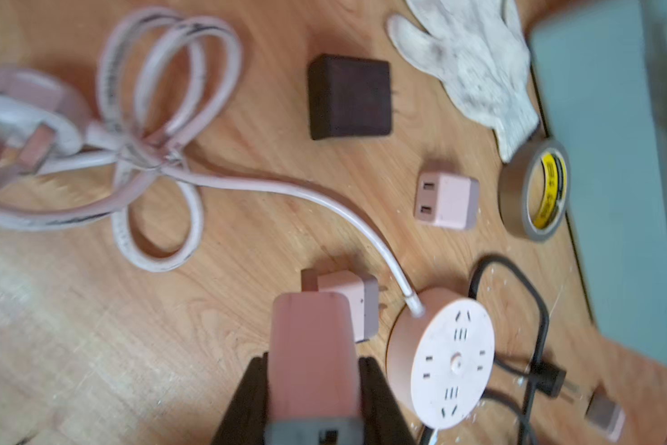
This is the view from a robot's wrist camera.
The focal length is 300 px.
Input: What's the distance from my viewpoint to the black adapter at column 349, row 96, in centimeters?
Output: 18.7 centimeters.
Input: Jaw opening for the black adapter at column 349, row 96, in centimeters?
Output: Approximately 5.5 centimeters.
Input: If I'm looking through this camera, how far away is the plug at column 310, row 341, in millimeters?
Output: I'd say 83 millimeters.
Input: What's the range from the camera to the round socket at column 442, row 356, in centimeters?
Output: About 23.9 centimeters from the camera.
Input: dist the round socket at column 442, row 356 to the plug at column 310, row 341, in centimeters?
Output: My estimate is 20.2 centimeters.
